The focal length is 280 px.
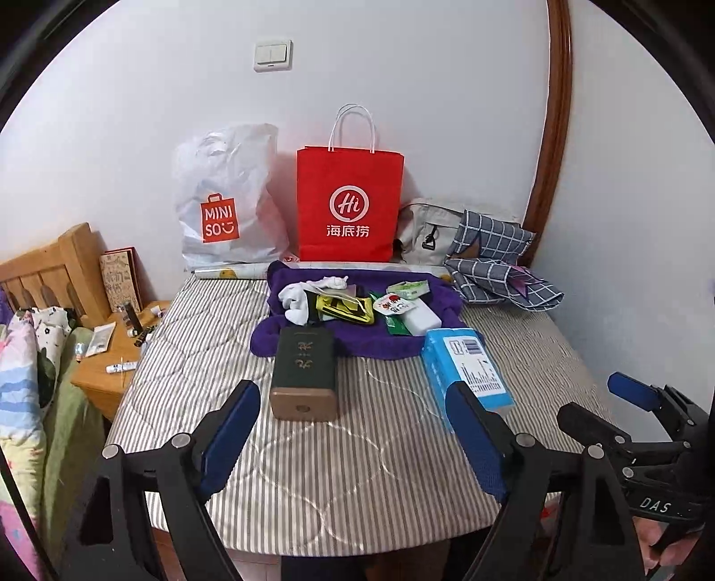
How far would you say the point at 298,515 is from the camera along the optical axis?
0.24 meters

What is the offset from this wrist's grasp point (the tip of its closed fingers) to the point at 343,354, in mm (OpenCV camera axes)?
(-15, 36, 307)

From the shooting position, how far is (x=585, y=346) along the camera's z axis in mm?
561

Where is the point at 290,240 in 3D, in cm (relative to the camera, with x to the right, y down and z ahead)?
(-16.5, -18.6, 69.8)

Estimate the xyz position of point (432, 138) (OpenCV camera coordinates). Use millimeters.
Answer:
(207, -448, 593)

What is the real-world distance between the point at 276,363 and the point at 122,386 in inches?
20.46

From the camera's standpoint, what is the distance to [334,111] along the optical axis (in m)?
0.53

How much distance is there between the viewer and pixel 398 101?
0.53 m

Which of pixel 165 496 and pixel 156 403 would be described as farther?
pixel 156 403

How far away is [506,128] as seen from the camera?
0.57m

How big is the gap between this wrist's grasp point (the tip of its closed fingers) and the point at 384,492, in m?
0.23

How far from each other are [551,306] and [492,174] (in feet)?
1.36

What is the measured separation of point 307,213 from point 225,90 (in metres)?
0.40

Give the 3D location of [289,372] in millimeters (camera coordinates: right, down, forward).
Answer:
(-79, 77, 327)

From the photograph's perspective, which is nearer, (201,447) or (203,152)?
(201,447)

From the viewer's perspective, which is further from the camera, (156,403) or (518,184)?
(518,184)

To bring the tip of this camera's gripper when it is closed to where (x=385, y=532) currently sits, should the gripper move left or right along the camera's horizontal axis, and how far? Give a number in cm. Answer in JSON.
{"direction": "right", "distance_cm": 3.7}

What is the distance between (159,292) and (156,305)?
47 mm

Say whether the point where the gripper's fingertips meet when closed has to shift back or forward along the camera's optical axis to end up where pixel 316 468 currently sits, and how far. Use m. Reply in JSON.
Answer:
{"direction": "forward", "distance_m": 0.162}

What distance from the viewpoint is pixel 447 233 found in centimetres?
62.5

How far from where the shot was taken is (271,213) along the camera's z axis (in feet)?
1.83

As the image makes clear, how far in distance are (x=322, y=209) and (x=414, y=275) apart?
9.85 inches

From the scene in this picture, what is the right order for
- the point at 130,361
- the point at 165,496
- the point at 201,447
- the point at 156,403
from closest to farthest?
the point at 165,496, the point at 201,447, the point at 156,403, the point at 130,361

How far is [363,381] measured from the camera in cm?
40.8

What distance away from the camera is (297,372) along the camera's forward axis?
12.97 inches

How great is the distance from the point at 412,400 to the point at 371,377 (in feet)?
0.24

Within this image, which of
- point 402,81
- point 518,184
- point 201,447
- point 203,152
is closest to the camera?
point 201,447
